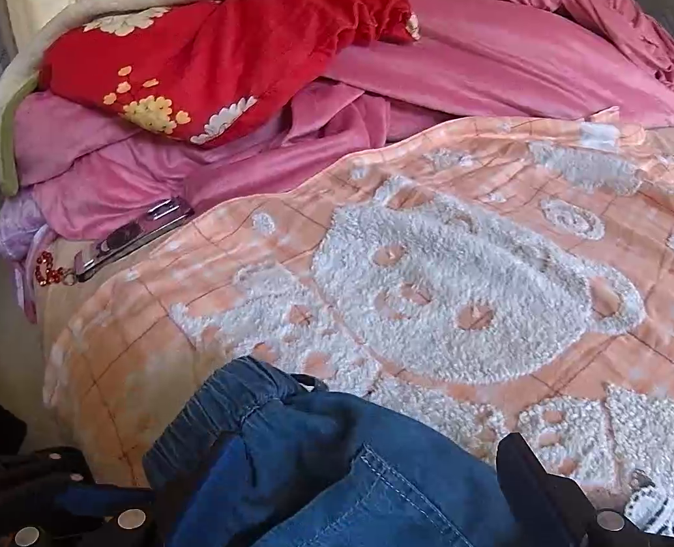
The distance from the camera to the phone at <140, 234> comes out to 42.5 cm.
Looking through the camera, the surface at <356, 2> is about 41.5 cm away.
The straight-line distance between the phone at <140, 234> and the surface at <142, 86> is 17.6 cm.
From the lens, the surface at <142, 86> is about 39.2 cm away.
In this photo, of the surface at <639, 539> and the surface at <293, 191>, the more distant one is the surface at <293, 191>.
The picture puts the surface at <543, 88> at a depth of 49.7 cm.
